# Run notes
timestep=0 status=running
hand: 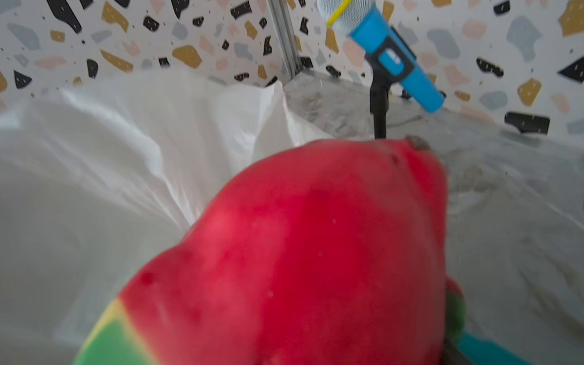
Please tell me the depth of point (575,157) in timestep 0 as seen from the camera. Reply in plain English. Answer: Measured from the camera, point (575,157) in timestep 0 is 15.1 inches away.
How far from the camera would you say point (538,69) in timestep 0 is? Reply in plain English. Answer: Seen from the camera, point (538,69) in timestep 0 lies at a depth of 14.5 inches.
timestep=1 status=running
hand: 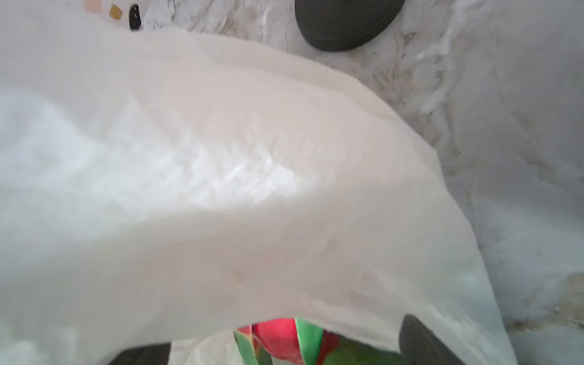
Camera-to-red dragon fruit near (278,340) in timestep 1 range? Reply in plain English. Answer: Looking through the camera, the red dragon fruit near (278,340) in timestep 1 is about 6.6 inches away.
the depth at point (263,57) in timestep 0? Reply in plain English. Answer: The camera sees point (263,57) in timestep 0 at a depth of 26.8 inches.
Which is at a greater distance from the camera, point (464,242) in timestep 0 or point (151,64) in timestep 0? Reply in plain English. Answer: Of point (464,242) in timestep 0 and point (151,64) in timestep 0, the more distant from the viewpoint is point (151,64) in timestep 0.
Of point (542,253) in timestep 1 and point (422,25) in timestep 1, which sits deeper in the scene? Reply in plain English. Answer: Given point (542,253) in timestep 1 and point (422,25) in timestep 1, the farther one from the lens is point (422,25) in timestep 1.
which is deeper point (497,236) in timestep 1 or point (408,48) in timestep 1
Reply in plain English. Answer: Comparing how far point (497,236) in timestep 1 and point (408,48) in timestep 1 are from the camera, the farther is point (408,48) in timestep 1.
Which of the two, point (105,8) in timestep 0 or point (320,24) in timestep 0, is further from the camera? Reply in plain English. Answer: Seen from the camera, of point (105,8) in timestep 0 and point (320,24) in timestep 0 the further one is point (320,24) in timestep 0.
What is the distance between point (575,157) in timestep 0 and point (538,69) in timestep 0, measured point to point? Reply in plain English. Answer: The real-world distance between point (575,157) in timestep 0 and point (538,69) in timestep 0 is approximately 5.1 inches.
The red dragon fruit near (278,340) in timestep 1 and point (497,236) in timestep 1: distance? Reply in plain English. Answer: The Euclidean distance from the red dragon fruit near (278,340) in timestep 1 to point (497,236) in timestep 1 measures 6.5 inches.
